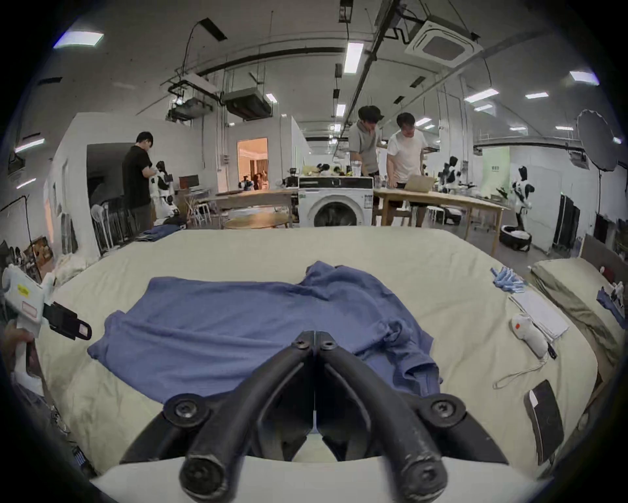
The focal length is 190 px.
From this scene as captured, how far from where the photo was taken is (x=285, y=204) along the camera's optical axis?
1.625 m

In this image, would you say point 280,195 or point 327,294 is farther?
point 280,195

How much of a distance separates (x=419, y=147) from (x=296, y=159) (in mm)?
5459

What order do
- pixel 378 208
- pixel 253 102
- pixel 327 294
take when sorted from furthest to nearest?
1. pixel 253 102
2. pixel 378 208
3. pixel 327 294

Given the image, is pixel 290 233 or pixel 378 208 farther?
pixel 378 208

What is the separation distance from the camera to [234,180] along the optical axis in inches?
229.49

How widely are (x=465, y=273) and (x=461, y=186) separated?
396.2cm

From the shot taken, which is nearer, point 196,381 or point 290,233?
point 196,381

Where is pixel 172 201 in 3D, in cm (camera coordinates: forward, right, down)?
(299.3, -289.4, -103.0)

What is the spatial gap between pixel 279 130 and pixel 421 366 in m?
6.729

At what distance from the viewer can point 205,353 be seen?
238 millimetres

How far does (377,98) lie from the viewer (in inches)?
246.48

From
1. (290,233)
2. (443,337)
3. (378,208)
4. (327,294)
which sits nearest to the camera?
(443,337)

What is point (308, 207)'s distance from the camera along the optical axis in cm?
140.9

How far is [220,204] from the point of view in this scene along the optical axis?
5.043ft

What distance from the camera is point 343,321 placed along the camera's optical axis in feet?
1.034

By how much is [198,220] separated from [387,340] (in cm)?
477.2

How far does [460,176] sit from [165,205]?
19.974 ft

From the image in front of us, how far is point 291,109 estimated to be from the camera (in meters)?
6.653

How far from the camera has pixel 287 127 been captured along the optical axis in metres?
5.277

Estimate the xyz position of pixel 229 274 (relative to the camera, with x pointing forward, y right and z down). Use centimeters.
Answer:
(49.7, -24.4, 6.6)

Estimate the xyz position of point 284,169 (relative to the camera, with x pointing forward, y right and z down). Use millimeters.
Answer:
(5791, -986, -2736)

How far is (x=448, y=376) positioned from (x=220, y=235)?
1.030 meters
